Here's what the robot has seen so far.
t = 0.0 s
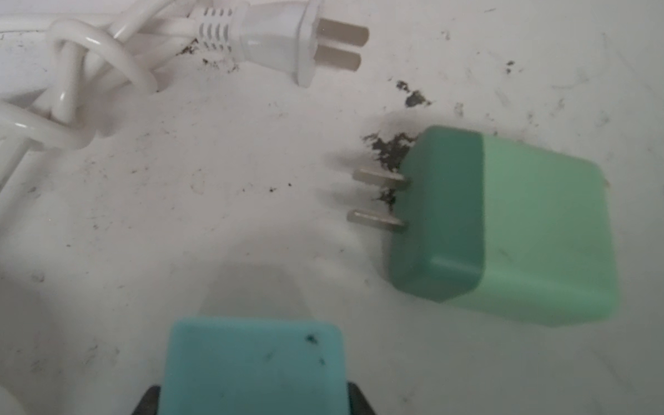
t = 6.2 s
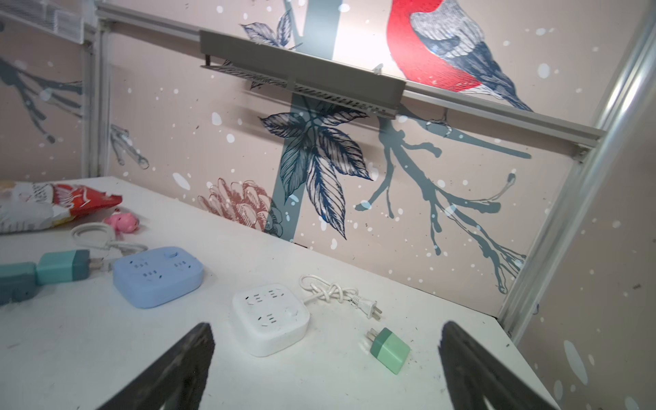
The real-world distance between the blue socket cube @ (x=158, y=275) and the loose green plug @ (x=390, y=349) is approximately 13.8 inches.
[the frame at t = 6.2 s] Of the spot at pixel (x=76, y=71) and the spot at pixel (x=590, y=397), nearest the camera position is the spot at pixel (x=590, y=397).
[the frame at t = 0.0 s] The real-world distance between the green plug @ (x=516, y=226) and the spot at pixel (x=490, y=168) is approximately 0.6 inches.
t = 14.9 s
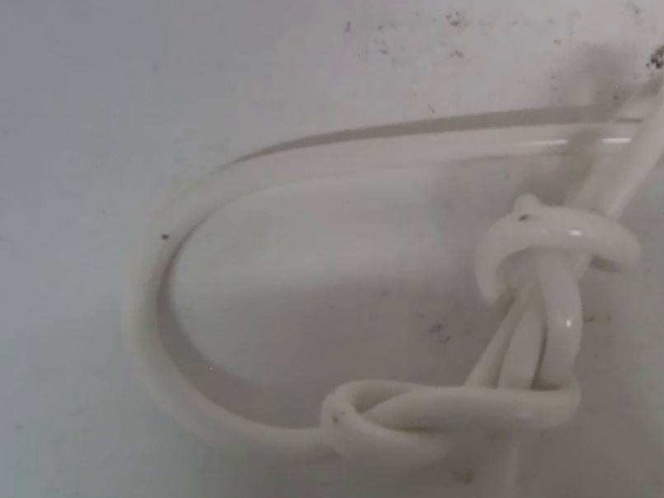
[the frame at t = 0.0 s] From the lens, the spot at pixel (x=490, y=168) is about 4.2 inches away.
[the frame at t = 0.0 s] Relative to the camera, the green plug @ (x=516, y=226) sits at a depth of 4.0 inches.
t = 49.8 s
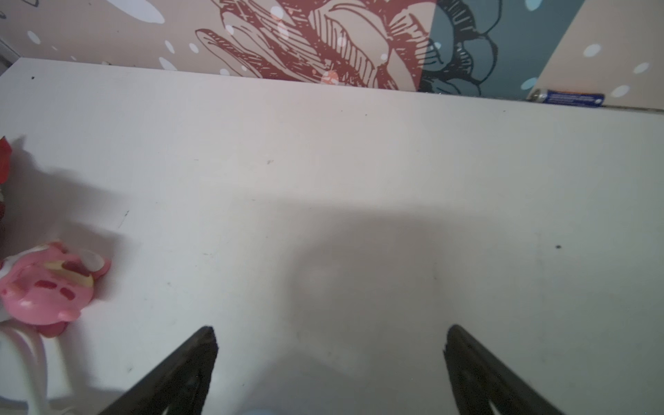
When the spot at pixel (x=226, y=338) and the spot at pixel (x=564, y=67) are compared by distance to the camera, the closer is the spot at pixel (x=226, y=338).
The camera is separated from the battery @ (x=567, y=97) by 7.2 inches.
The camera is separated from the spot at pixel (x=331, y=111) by 7.6 inches.
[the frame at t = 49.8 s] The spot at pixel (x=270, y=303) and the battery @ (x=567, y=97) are 10.3 inches apart.
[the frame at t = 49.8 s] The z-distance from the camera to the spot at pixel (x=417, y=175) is 6.3 inches.
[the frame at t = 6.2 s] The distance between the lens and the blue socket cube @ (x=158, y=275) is 13.1 inches.
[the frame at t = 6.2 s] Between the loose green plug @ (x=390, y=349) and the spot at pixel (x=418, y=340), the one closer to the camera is the loose green plug @ (x=390, y=349).
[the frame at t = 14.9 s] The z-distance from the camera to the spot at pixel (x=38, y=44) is 6.0 inches.
